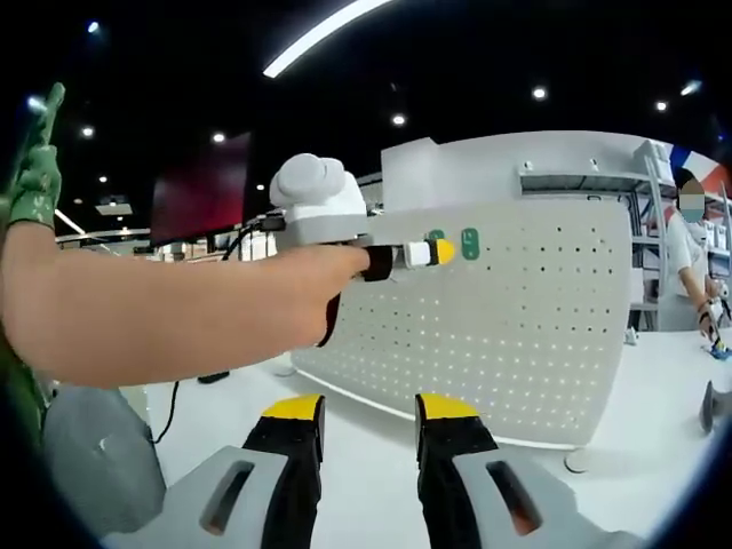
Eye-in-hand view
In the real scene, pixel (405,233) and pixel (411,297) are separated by 103 mm, point to point.
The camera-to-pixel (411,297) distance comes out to 386 mm.
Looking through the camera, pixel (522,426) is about 274 mm away.
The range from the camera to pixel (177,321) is 88 mm.
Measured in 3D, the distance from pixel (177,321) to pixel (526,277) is 351 mm.
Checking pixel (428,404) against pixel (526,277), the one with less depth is pixel (428,404).
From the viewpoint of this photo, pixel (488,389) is 311 mm away.
